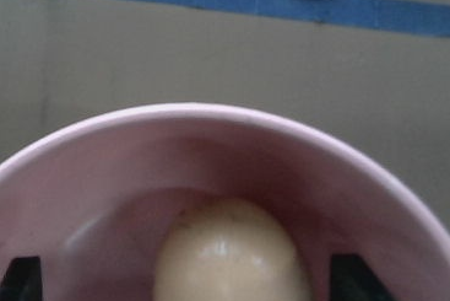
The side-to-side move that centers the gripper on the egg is 0.01 m to the right.
